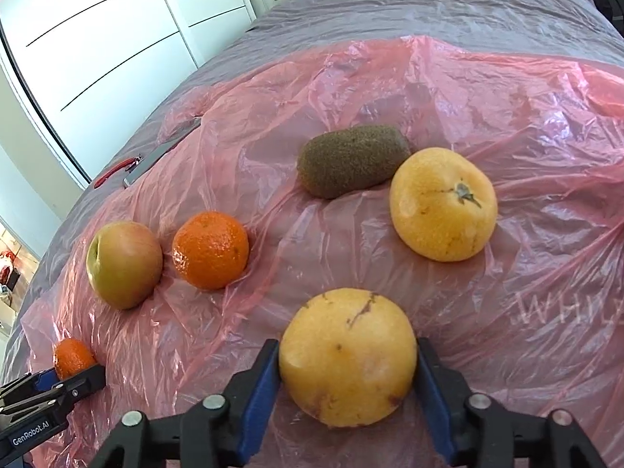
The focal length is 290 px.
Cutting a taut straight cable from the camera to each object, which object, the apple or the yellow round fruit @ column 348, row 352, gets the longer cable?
the apple
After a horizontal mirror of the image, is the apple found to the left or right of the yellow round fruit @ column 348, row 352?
right
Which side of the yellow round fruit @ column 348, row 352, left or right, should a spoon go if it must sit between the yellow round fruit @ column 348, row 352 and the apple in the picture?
left
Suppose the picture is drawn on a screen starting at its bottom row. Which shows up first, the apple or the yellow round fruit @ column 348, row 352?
the yellow round fruit
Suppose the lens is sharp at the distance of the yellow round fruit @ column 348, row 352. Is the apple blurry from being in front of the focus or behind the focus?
behind the focus
